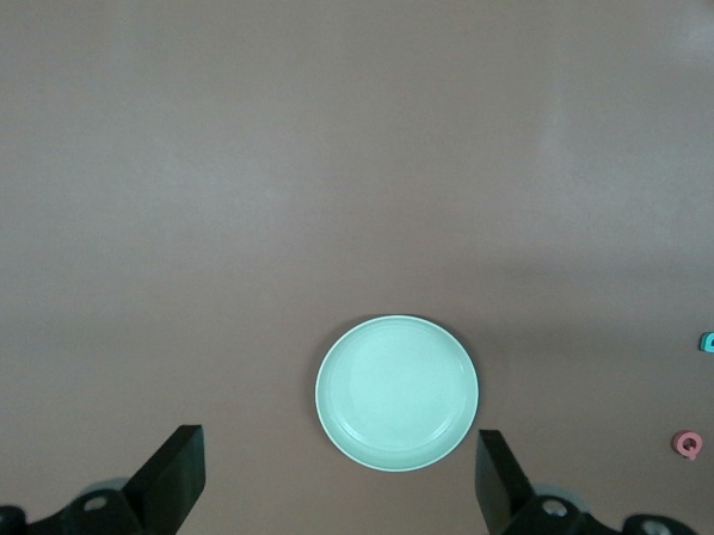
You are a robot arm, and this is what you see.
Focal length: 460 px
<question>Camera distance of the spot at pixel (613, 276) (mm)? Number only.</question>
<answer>573</answer>
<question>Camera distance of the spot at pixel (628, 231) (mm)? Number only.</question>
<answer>567</answer>
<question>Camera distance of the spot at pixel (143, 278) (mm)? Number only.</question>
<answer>583</answer>
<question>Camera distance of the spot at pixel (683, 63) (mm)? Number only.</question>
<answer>549</answer>
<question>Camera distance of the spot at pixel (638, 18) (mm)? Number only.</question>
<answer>546</answer>
